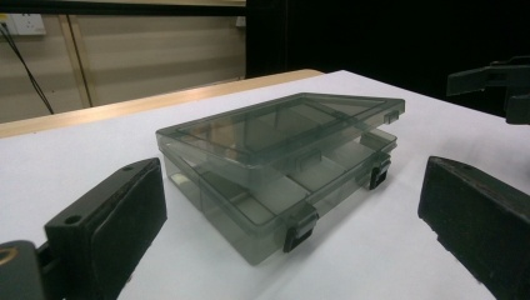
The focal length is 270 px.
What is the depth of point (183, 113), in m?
0.375
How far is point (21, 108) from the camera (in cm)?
112.6
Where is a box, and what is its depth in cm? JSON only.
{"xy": [268, 161], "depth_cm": 15.0}
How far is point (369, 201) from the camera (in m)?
0.249
